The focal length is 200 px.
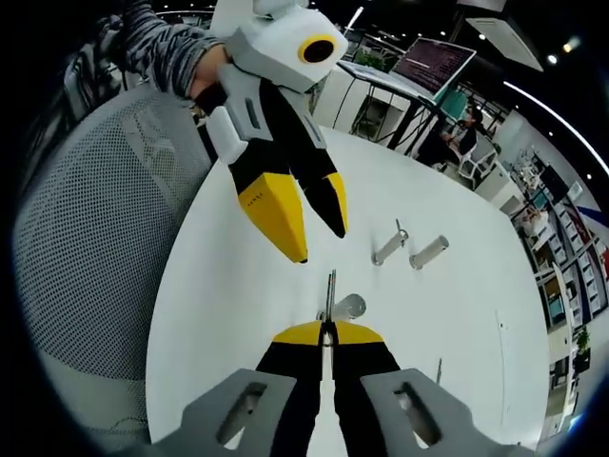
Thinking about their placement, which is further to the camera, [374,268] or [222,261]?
[374,268]

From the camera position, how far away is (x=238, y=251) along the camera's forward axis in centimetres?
20.9

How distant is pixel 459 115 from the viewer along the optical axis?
1.125 m

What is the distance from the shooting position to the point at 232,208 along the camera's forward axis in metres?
0.238

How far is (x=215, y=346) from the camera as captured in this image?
147 millimetres

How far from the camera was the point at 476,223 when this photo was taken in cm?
44.0

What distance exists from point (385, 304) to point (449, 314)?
4.98 inches

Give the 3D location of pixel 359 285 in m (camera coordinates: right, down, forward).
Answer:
(0.050, 0.062, 0.229)

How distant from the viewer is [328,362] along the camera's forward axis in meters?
0.168

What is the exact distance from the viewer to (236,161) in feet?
0.295

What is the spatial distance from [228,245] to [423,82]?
2.155 ft

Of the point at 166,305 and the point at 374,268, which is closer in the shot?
the point at 166,305

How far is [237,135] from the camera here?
0.264 feet

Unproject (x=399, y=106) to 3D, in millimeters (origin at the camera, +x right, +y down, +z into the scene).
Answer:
(791, -1218, 1539)

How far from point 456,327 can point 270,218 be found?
312 millimetres

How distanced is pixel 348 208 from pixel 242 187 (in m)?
0.223

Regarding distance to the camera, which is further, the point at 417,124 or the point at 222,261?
the point at 417,124
